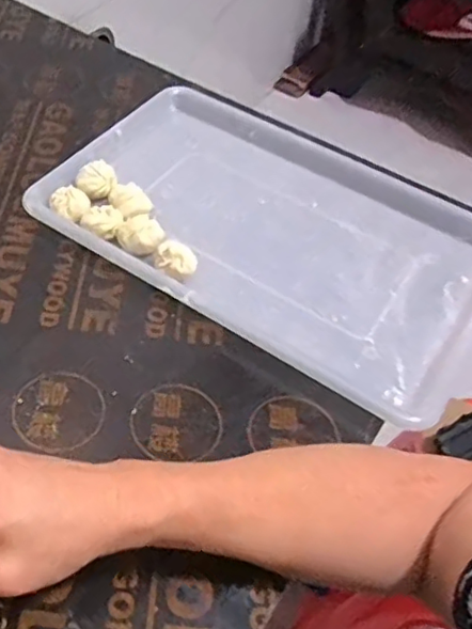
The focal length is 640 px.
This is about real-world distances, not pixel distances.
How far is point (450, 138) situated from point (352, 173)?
1386 mm

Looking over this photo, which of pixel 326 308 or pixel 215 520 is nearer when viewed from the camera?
pixel 215 520

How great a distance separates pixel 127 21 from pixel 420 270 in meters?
1.782

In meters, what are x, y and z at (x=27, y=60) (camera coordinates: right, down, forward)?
(-0.229, -0.277, 0.682)

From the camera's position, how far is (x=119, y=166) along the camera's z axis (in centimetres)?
57.9

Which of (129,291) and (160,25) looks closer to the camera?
(129,291)

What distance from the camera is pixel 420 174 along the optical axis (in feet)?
6.507

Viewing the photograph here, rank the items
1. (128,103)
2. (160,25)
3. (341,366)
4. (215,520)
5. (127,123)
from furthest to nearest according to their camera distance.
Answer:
(160,25), (128,103), (127,123), (341,366), (215,520)

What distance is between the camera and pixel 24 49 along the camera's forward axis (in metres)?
0.692

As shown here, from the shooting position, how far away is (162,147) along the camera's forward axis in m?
0.605

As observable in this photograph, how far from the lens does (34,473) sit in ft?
0.972

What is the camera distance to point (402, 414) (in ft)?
1.468

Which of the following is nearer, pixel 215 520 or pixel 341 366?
pixel 215 520

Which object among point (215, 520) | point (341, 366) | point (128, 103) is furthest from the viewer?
point (128, 103)

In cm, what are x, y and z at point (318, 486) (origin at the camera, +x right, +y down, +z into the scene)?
(4.4, 9.4, 35.0)

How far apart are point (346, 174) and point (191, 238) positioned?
16.4cm

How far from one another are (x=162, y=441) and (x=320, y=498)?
0.125 meters

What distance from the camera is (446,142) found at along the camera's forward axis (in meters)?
1.867

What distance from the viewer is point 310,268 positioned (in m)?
0.540

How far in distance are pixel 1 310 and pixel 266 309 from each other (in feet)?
0.673

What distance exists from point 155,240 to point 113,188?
0.229 ft

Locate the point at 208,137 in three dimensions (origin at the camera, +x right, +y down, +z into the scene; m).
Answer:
(-0.029, -0.173, 0.628)

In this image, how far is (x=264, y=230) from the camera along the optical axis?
0.562 m
